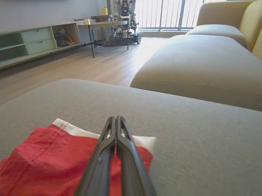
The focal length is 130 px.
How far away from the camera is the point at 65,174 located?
0.133 meters

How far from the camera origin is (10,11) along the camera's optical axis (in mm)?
1689

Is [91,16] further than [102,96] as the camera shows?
Yes

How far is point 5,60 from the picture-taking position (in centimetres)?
154.3

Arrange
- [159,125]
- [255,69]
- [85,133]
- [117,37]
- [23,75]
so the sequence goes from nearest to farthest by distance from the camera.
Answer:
1. [85,133]
2. [159,125]
3. [255,69]
4. [23,75]
5. [117,37]

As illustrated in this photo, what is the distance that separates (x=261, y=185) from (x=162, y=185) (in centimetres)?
11.8

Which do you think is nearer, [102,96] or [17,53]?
[102,96]

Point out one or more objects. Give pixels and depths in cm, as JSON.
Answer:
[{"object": "sideboard", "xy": [20, 46], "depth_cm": 166.8}]

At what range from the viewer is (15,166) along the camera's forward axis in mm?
121

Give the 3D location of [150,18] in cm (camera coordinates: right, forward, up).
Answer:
(51.2, 381.2, 212.8)

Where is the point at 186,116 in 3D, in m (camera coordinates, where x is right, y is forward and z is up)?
(0.110, 0.280, -0.038)

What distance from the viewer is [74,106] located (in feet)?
1.038

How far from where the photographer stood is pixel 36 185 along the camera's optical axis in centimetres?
11.9

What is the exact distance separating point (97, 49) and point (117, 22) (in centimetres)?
74.3

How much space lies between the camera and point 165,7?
3.583 meters

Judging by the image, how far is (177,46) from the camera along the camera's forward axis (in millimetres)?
968

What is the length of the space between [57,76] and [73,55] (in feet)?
3.152

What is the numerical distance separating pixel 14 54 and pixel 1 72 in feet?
1.205
